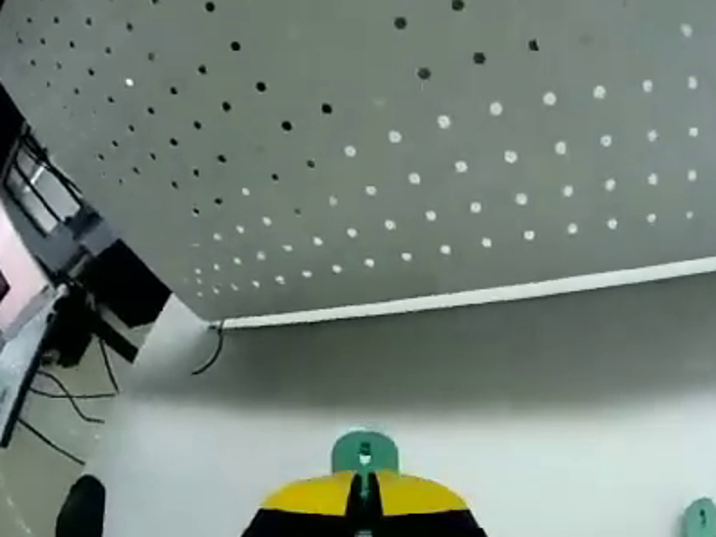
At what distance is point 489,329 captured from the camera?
0.765 feet

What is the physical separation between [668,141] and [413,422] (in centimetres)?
21.0

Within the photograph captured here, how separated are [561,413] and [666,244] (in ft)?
0.393

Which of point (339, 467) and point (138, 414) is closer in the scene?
point (339, 467)

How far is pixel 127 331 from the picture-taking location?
2.430 meters

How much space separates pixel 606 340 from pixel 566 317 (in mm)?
31

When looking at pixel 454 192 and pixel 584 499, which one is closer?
pixel 584 499

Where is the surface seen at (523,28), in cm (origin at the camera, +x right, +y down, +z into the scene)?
(6.8, -10.1, 12.5)

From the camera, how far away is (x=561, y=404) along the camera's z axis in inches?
6.91

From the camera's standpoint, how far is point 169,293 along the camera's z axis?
2.367 meters

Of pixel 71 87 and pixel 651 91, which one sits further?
pixel 71 87

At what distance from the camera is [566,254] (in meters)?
0.203

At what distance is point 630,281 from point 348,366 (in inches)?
8.00

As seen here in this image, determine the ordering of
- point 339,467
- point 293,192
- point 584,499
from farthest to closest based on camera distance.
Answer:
point 293,192 > point 584,499 > point 339,467

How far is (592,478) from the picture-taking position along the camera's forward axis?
139 mm

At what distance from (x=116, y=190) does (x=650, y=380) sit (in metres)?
0.383

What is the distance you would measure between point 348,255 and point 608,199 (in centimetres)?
16.4

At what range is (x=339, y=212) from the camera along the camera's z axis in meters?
0.227

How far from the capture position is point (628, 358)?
0.171 metres

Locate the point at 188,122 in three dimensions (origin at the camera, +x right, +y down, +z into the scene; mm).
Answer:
(-99, -88, 199)

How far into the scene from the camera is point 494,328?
0.232 meters

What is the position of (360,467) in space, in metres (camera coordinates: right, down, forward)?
(0.001, 0.062, 0.108)

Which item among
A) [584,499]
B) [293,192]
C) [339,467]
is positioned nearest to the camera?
[339,467]
